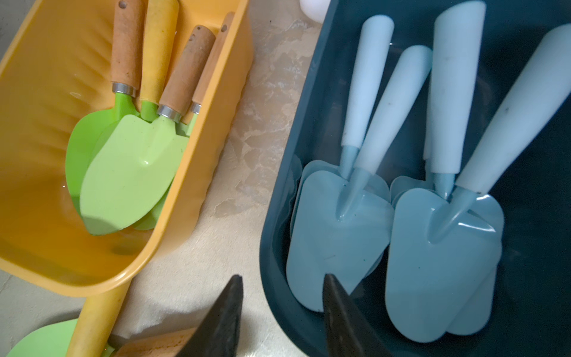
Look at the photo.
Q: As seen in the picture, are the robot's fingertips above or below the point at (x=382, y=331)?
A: above
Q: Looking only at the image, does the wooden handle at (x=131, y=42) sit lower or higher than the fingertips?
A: higher
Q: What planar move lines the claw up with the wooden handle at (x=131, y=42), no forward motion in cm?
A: left: 14.2, then up: 10.9
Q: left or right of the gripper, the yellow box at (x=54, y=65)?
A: left
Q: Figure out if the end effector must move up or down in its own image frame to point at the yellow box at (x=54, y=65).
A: up
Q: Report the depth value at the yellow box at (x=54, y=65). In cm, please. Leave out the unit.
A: 16.6
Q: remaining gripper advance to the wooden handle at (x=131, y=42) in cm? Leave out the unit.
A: 15.4
